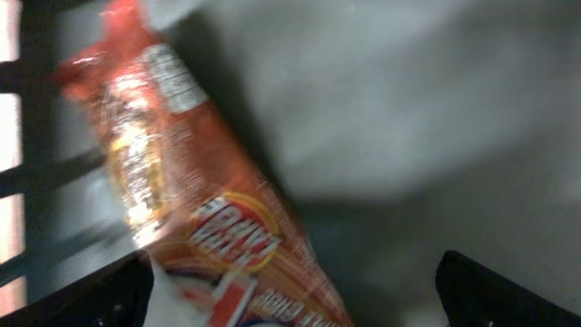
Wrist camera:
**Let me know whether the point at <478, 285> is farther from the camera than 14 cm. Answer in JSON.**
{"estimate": false}

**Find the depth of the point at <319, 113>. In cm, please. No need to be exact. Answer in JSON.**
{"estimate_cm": 11}

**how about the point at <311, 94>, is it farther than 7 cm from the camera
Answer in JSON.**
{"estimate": true}

